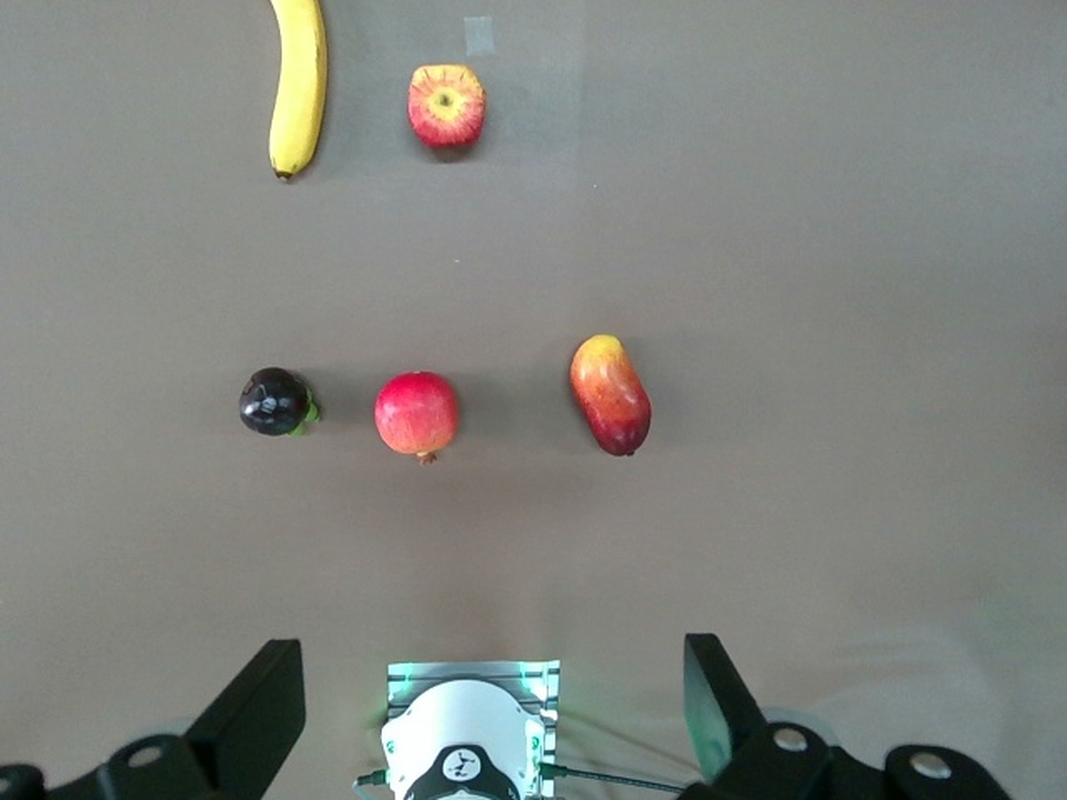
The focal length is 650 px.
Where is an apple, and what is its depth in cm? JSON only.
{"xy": [447, 109], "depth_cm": 51.5}
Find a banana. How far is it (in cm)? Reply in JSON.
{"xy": [302, 85], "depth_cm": 52.6}
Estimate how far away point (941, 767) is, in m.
0.094
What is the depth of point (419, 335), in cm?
62.2
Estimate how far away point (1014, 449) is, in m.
0.720
